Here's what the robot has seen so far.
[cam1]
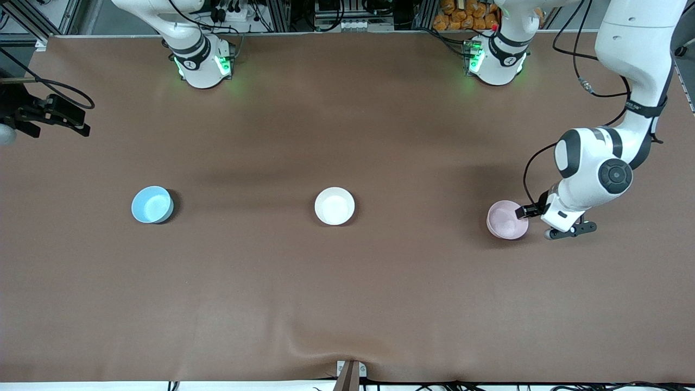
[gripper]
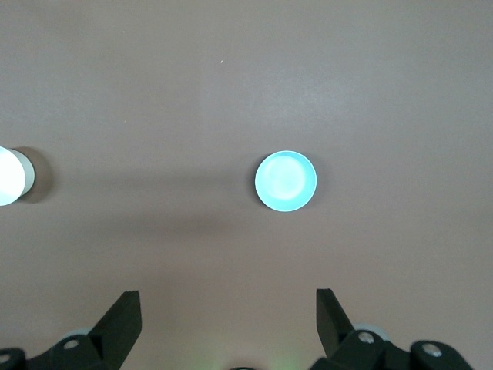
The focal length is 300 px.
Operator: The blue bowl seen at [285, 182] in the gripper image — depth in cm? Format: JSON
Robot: {"estimate_cm": 61}
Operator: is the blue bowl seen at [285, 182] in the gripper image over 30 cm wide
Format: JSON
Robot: {"estimate": false}
